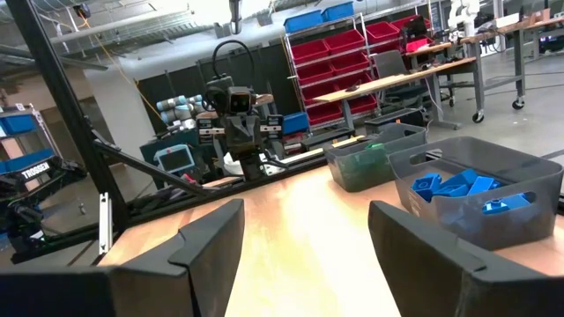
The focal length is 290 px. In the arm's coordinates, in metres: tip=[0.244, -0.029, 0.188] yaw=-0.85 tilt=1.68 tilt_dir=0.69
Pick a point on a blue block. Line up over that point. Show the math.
Blue block: pixel (426, 185)
Where the gripper would land: below the image
Error right in the image: about 0.170 m
Error up in the image: about 0.323 m
Image right, in the arm's axes = (cos(yaw), sin(yaw)) = (cos(-0.85), sin(-0.85)) = (0.660, -0.751)
Image up, in the arm's axes = (-sin(yaw), cos(yaw)) = (0.751, 0.660)
Move = error right * image right + error up * image up = 0.170 * (0.660, -0.751) + 0.323 * (0.751, 0.660) = (0.355, 0.086) m
Goal = tip + move = (0.244, -0.029) + (0.355, 0.086) = (0.599, 0.057) m
Distance to move = sqrt(0.355^2 + 0.086^2) = 0.365 m
Already lined up (within 0.02 m)? 0.365 >= 0.02, so no
